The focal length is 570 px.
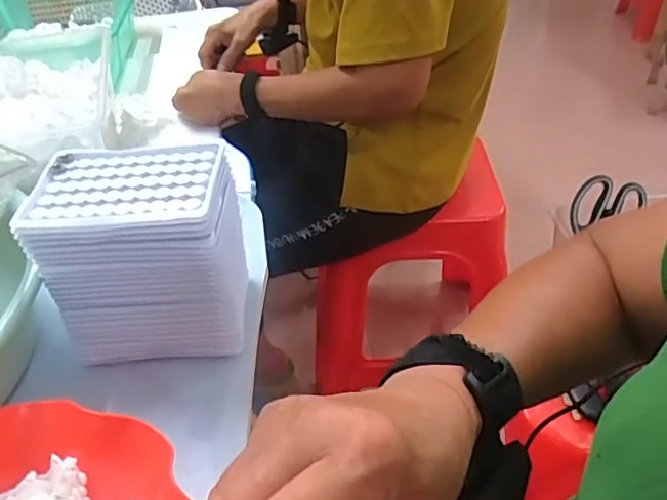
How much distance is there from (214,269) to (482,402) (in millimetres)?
199

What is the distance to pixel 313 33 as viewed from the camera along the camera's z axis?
2.476ft

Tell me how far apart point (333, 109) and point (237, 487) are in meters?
0.591

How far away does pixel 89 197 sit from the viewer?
38.3 cm

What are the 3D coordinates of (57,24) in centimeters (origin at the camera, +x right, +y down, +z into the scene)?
(-53.1, -43.6, 107.6)

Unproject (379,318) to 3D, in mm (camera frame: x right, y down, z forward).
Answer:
(111, 166, 1401)

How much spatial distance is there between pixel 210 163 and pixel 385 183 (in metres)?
0.440

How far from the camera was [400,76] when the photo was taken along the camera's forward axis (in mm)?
662

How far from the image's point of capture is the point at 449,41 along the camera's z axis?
2.364 feet

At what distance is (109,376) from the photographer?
43.5 centimetres

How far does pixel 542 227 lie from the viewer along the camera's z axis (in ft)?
6.326

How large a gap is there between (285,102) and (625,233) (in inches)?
19.58

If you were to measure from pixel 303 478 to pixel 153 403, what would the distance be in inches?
10.22

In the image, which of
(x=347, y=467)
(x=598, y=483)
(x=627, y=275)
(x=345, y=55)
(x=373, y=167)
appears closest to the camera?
(x=347, y=467)

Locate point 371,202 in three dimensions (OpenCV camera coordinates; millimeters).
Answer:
(55, -69, 835)

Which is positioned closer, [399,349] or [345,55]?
[345,55]

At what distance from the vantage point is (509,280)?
1.172ft

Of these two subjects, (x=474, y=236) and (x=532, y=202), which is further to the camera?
(x=532, y=202)

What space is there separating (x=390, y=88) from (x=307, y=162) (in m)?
0.231

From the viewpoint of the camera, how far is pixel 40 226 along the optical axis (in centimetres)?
35.8

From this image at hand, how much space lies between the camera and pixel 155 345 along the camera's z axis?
431 mm

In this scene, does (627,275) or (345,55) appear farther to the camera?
(345,55)

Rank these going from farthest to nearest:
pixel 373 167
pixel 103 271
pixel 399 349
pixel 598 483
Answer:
1. pixel 399 349
2. pixel 373 167
3. pixel 103 271
4. pixel 598 483
